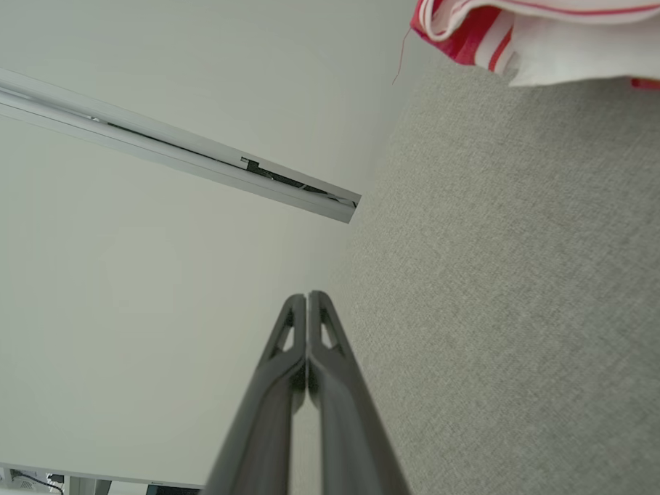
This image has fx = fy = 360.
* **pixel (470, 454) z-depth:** 16.4 centimeters.
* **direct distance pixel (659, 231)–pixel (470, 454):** 11.9 centimeters.
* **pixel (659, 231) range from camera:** 13.1 centimeters.
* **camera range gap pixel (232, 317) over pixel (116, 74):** 20.0 centimeters.
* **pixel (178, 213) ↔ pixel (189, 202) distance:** 3.3 centimeters.
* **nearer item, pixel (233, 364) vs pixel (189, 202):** Pixel (189, 202).
